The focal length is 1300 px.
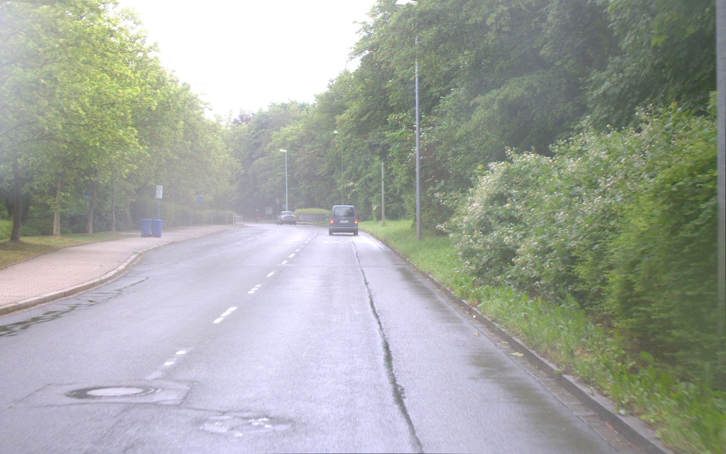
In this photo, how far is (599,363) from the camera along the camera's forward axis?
11287 millimetres

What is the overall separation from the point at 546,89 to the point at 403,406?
29491mm

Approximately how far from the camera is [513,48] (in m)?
42.5

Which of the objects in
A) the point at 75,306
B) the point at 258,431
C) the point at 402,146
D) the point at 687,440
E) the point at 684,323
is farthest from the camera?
the point at 402,146

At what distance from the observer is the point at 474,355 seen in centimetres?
1369

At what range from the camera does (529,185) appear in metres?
22.5

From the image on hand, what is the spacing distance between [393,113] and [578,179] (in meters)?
37.4

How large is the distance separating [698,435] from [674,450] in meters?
0.54

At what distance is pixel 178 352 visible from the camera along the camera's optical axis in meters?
13.6

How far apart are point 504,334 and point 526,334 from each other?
4.11 ft

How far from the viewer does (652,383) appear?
31.6ft

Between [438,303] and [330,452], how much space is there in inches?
493

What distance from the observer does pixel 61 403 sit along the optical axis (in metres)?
10.1

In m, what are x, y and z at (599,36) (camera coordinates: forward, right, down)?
(33.30, 6.14, -4.76)

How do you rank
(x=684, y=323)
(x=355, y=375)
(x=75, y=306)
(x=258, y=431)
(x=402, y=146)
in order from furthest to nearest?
(x=402, y=146)
(x=75, y=306)
(x=355, y=375)
(x=684, y=323)
(x=258, y=431)

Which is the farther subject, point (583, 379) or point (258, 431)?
point (583, 379)

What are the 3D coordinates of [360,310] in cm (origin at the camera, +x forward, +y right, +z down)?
(1929, -1, 131)

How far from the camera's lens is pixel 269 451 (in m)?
8.19

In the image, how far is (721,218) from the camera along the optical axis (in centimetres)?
895

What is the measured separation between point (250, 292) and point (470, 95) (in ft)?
67.9

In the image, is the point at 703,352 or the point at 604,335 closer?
the point at 703,352

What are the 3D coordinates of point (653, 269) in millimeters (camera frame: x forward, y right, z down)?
(9915, 2243, 361)

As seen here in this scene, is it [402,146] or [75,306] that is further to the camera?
[402,146]
